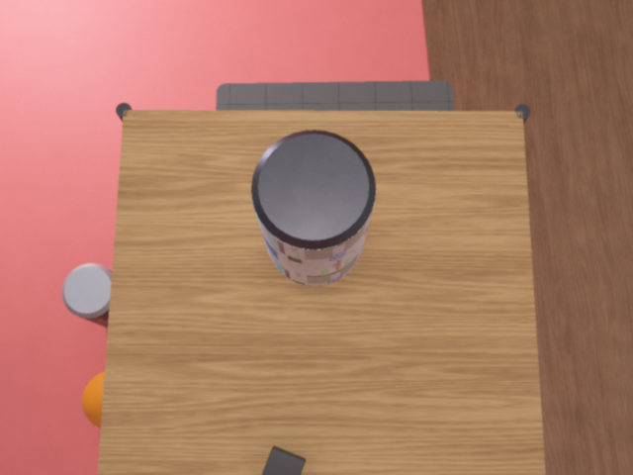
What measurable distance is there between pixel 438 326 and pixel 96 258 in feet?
1.60

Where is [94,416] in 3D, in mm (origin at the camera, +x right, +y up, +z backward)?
(-227, -183, -751)

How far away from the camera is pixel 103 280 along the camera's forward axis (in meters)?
0.70

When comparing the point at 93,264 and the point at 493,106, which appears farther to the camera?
the point at 493,106

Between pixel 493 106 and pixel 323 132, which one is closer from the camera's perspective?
pixel 323 132

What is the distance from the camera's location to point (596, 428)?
5.227 ft

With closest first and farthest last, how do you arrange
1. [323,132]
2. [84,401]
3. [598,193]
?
[323,132] < [84,401] < [598,193]

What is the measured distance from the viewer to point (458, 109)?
1766mm

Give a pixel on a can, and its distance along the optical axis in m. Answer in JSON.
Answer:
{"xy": [314, 205], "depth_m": 0.381}

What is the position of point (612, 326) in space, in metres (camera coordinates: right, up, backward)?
(0.663, -0.198, -1.644)

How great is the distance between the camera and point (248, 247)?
0.50 metres

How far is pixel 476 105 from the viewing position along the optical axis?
5.800 ft

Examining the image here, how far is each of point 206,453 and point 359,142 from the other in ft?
0.77

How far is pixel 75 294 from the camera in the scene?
0.70 meters

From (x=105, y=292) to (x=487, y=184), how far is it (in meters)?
0.38

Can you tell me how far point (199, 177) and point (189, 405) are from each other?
155mm

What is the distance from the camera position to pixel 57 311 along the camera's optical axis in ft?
2.72

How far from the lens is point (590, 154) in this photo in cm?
173.8
